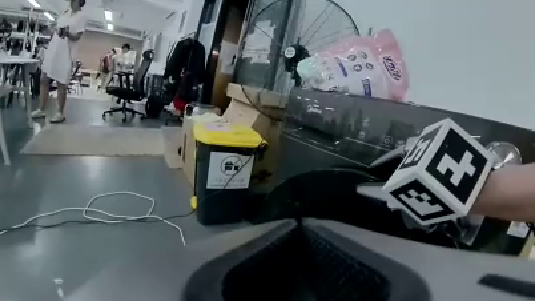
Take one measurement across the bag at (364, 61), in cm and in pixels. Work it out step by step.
Real size ≈ 24.6 cm
Endpoints: (313, 54), (406, 67)
Size in pixels = √((406 − 313)² + (67 − 54)²) = 94 px
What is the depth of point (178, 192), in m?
1.288
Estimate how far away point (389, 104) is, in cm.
35.9
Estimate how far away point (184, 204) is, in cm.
117.7
